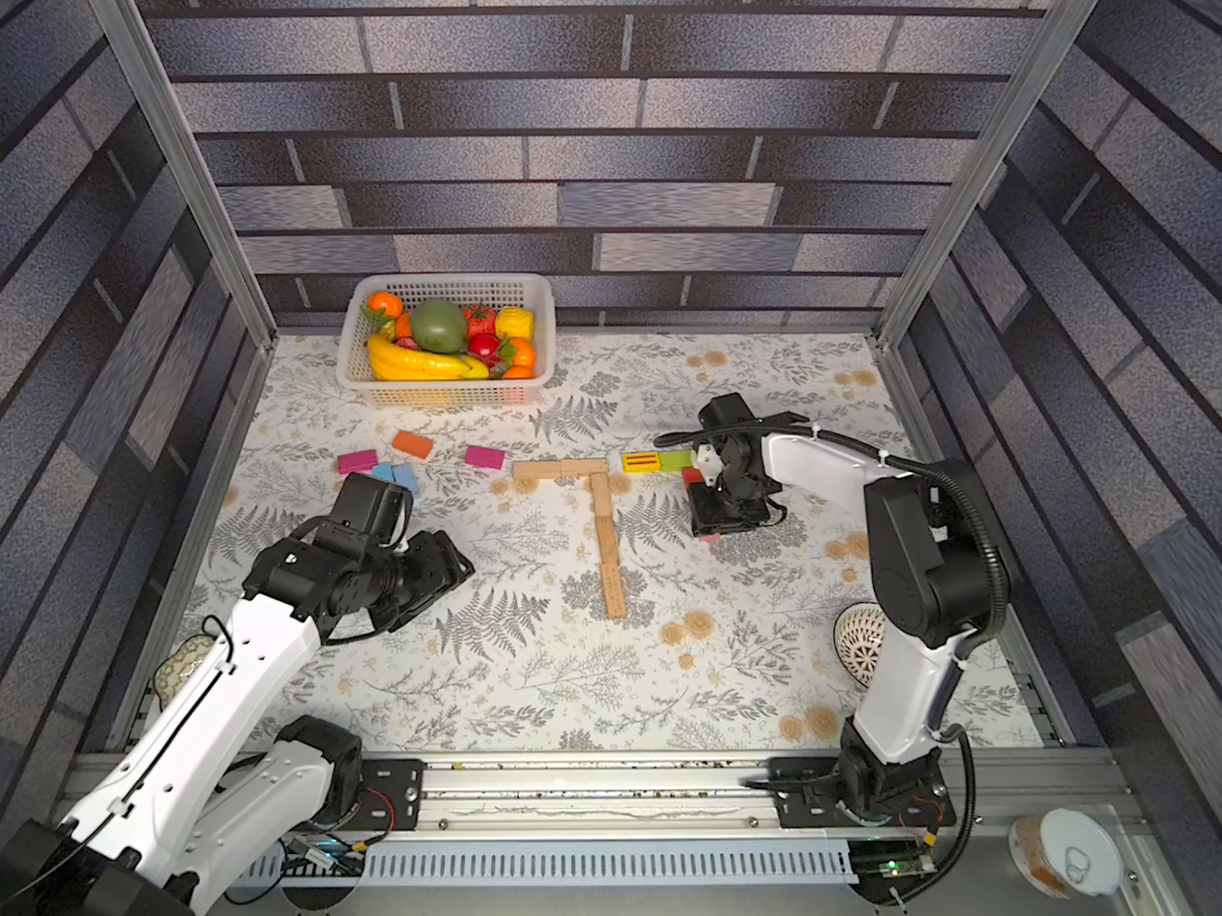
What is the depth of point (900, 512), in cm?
52.4
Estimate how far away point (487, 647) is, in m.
0.868
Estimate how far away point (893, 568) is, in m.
0.531
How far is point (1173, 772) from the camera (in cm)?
70.8
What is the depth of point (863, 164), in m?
1.021
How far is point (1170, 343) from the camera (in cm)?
70.3
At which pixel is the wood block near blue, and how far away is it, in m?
(602, 501), 1.002 m
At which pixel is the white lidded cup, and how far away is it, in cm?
(1065, 853), 67.5 cm
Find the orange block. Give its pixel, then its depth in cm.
(414, 445), 107.3 cm
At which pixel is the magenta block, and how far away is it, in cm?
(473, 456), 104.9 cm
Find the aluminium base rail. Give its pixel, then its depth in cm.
(1065, 824), 69.1 cm
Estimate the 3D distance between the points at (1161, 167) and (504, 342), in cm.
86.2
